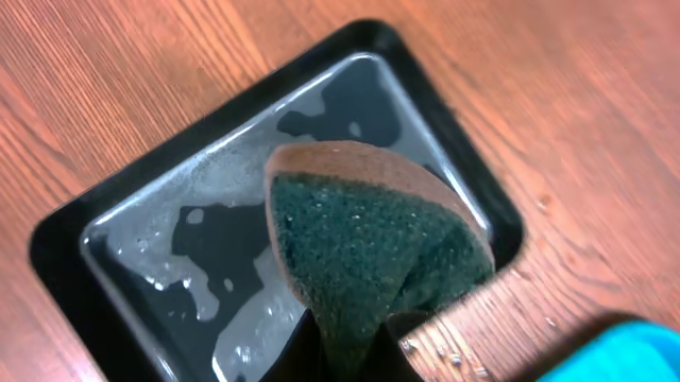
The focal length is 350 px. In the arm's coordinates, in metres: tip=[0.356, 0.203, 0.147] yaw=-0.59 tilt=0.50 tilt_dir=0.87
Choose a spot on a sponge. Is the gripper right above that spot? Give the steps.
Sponge: at (366, 239)
Going straight down, the gripper lands at: (327, 246)
Gap right in the picture ≈ 0.004 m
Gap up in the picture ≈ 0.022 m
Picture right, in the arm's axes = (cos(yaw), sin(yaw)) = (cos(-0.59), sin(-0.59)) = (0.831, -0.556)
Picture up, in the arm's axes = (-sin(yaw), cos(yaw)) = (0.556, 0.831)
Move = gap right × picture right + gap up × picture up = 0.004 × (0.831, -0.556) + 0.022 × (0.556, 0.831) = (0.016, 0.016) m
Goal = tip + move = (0.356, 0.203) + (0.016, 0.016) = (0.372, 0.219) m
Distance to move = √(0.016² + 0.016²) = 0.023 m
Lined up (within 0.02 m)? 0.023 ≥ 0.02, so no
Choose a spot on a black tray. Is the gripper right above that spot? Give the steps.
Black tray: at (96, 229)
Going straight down, the gripper lands at: (327, 246)
Gap right in the picture ≈ -0.166 m
Gap up in the picture ≈ 0.012 m
Picture right, in the arm's axes = (cos(yaw), sin(yaw)) = (cos(-0.59), sin(-0.59)) = (0.831, -0.556)
Picture up, in the arm's axes = (-sin(yaw), cos(yaw)) = (0.556, 0.831)
Move = gap right × picture right + gap up × picture up = -0.166 × (0.831, -0.556) + 0.012 × (0.556, 0.831) = (-0.131, 0.102) m
Goal = tip + move = (0.356, 0.203) + (-0.131, 0.102) = (0.225, 0.305) m
Distance to move = √((-0.131)² + 0.102²) = 0.166 m
Lined up (within 0.02 m)? 0.166 ≥ 0.02, so no
